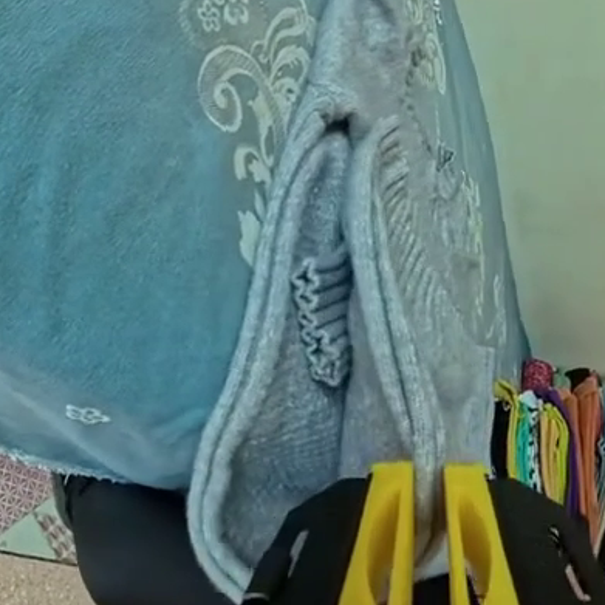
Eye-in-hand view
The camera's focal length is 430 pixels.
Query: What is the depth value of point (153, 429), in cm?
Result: Around 15.6 cm.
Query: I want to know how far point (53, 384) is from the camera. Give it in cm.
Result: Around 12.8 cm.
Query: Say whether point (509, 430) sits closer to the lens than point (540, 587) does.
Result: No.
